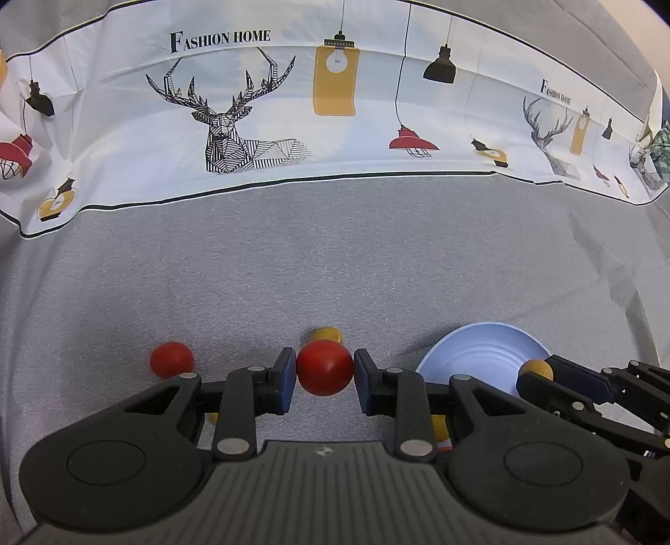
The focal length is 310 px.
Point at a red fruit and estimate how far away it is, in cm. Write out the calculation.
Position in the image: (324, 364)
Endpoints: (325, 339), (325, 395)
Size in the image = 395 - 339 = 56 px
Real size ≈ 2.7 cm
Depth = focal length × real size / size in the image = 310 × 2.7 / 56 = 14.9 cm
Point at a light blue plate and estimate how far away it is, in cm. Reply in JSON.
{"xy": [485, 351], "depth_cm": 25.8}
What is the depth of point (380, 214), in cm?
32.9
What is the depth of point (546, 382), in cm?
14.1
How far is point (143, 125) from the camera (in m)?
0.32
